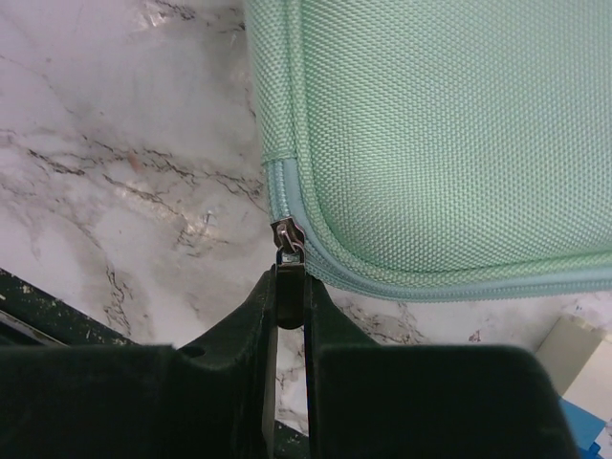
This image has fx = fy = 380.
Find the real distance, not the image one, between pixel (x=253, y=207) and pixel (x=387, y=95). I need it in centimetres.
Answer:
10.8 centimetres.
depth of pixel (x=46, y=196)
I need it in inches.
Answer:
8.0 inches.
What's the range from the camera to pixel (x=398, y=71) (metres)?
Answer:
0.119 metres.
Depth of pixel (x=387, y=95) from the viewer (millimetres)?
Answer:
120 millimetres.
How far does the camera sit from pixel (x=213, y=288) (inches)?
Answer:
8.4 inches.
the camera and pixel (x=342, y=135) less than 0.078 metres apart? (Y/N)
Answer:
N.
